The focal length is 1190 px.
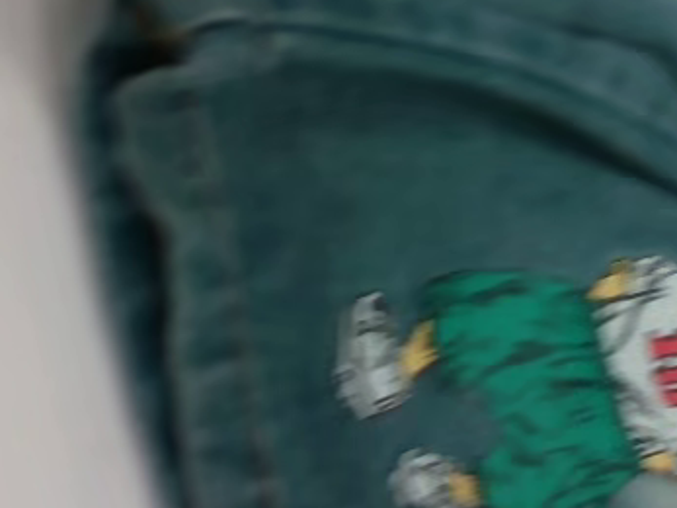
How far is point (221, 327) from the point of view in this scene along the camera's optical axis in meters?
0.207

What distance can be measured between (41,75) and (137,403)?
58 mm

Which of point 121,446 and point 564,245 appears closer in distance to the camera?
point 121,446

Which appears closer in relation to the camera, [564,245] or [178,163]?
[178,163]

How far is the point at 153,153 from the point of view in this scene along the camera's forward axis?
20.4cm

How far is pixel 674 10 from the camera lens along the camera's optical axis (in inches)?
10.77

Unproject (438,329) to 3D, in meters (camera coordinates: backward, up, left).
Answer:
(-0.241, -0.015, -0.020)

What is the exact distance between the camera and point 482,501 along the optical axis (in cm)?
23.7

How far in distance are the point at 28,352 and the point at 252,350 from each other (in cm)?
3.9

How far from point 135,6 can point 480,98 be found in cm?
8.5

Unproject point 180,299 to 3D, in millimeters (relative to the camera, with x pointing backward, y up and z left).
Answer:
(-203, -8, 27)

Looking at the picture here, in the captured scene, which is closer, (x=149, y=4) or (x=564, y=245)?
(x=149, y=4)

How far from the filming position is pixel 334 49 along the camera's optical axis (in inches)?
8.18

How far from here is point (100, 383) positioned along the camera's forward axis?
197 mm

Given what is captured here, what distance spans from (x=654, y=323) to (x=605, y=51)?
0.234 feet

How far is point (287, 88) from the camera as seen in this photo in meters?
0.224

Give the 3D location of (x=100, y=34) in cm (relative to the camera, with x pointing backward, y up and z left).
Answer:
(-19.8, 3.6, 3.9)

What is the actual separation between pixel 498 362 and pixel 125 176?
92 mm

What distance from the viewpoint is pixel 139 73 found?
0.201 meters

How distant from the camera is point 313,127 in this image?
228mm

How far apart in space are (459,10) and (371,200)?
4.0cm
